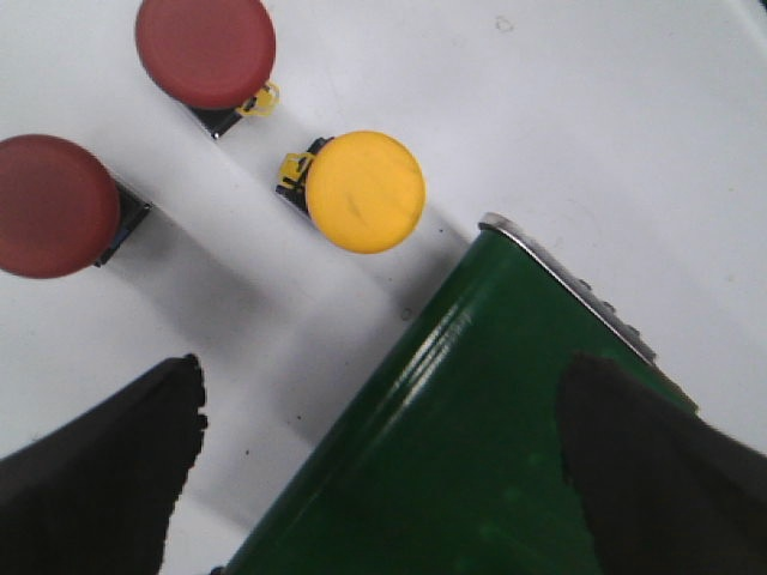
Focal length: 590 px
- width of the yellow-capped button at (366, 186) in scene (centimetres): 4
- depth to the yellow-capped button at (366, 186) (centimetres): 18
